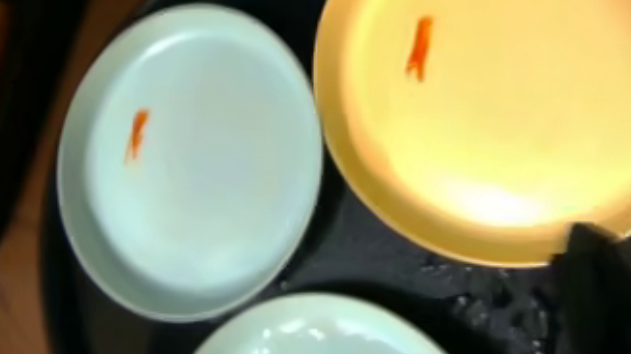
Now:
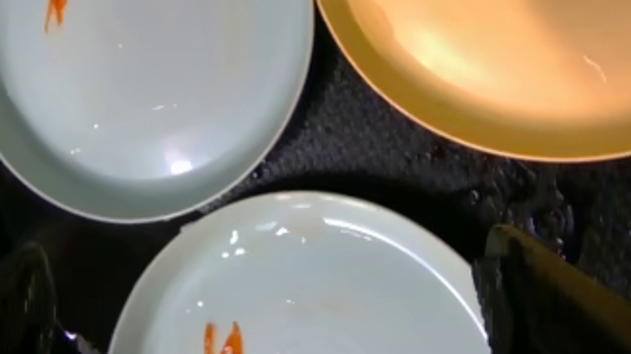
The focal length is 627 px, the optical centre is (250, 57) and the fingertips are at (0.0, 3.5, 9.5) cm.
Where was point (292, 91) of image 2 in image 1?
[307, 211]
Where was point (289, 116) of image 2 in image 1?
[304, 230]
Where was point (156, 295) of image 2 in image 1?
out of view
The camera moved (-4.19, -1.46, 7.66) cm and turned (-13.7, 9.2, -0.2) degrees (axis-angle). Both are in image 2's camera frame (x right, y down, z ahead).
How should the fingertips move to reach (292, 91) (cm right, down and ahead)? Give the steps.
Same point in image 1: (307, 211)
Lens distortion: small
Without the rotation = (307, 211) rotated by (13.7, -9.2, 0.2) degrees = (205, 58)
Parallax in x = 205 - 292 = -87 px
Pixels from centre = 205 - 250 = -45 px
Depth = (focal length · move right - pixels from centre · move ahead) / parallax = (627 · (-4.19) - (-45) · 7.66) / (-87) = (-2627.13 - (-344.7)) / (-87) = -2282.43 / (-87) = 26.2 cm
Right of the camera = (x - centre x) · depth / focal length = (292 - 250) · 26.2 / 627 = 1.8 cm
Down from the camera = (y - centre y) · depth / focal length = (91 - 57) · 26.2 / 627 = 1.4 cm
Offset = (right, down, depth) - fingertips = (1.8, 1.4, 26.2) - (0.0, 3.5, 9.5) = (1.8, -2.1, 16.7) cm
Would closing now pinch that exact spot? no
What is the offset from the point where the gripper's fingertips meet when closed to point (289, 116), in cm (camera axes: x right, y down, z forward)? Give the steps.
Same point in image 1: (304, 230)
Lens distortion: small
Without the rotation = (304, 230) rotated by (13.7, -9.2, 0.2) degrees = (202, 76)
Parallax in x = 202 - 289 = -87 px
Pixels from centre = 202 - 250 = -48 px
Depth = (focal length · move right - pixels from centre · move ahead) / parallax = (627 · (-4.19) - (-48) · 7.66) / (-87) = (-2627.13 - (-367.68)) / (-87) = -2259.45 / (-87) = 26.0 cm
Right of the camera = (x - centre x) · depth / focal length = (289 - 250) · 26.0 / 627 = 1.6 cm
Down from the camera = (y - centre y) · depth / focal length = (116 - 57) · 26.0 / 627 = 2.4 cm
Offset = (right, down, depth) - fingertips = (1.6, 2.4, 26.0) - (0.0, 3.5, 9.5) = (1.6, -1.1, 16.5) cm
Would closing now pinch that exact spot? no
